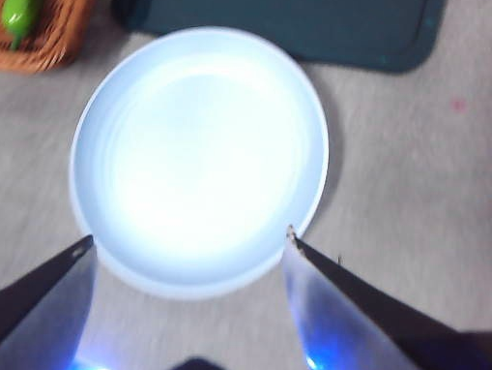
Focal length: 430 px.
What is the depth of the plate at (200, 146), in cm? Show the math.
Physical span ≈ 20.6 cm
Edges: (101, 259), (296, 64)
Span in the image = √((296 - 101)² + (259 - 64)²) = 276 px
Distance = focal length · physical span / span in the image = 430 · 20.6 / 276 = 32.1 cm
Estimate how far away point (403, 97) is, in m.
0.309
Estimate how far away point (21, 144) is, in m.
0.391
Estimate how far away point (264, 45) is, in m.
0.320
